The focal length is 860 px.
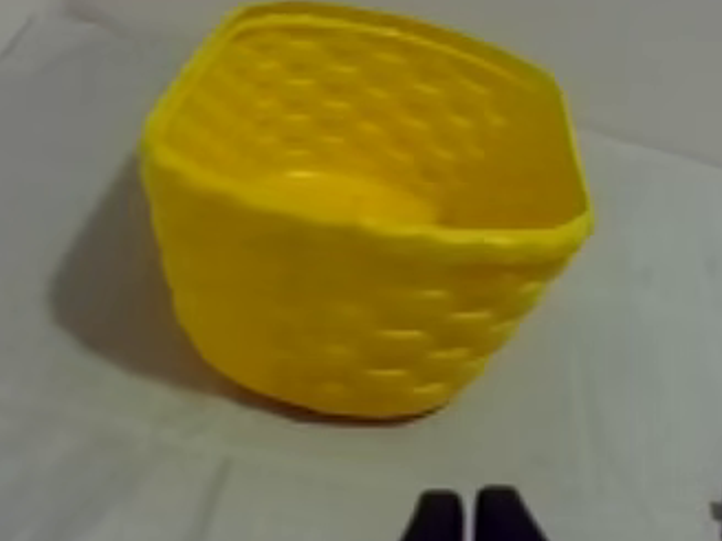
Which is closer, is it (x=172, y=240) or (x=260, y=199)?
(x=260, y=199)

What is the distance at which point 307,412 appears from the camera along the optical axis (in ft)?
1.264

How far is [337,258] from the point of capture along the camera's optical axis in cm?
31.4

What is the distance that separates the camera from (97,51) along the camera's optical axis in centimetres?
65.5

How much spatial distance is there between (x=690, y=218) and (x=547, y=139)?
0.707ft

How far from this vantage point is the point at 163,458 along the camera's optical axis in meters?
0.349

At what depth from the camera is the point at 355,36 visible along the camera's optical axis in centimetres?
49.4

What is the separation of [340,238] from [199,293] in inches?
3.04

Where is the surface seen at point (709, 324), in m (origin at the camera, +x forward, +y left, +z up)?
(0.497, -0.216, -0.032)

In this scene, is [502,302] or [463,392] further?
[463,392]

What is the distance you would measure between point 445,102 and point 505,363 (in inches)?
6.66

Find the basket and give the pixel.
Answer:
(368, 199)

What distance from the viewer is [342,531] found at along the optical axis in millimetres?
336

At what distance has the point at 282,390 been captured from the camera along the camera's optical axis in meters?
0.371

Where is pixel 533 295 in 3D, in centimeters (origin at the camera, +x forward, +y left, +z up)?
(35.4, -7.2, -1.0)

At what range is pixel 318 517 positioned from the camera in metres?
0.338

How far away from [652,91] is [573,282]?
240 millimetres
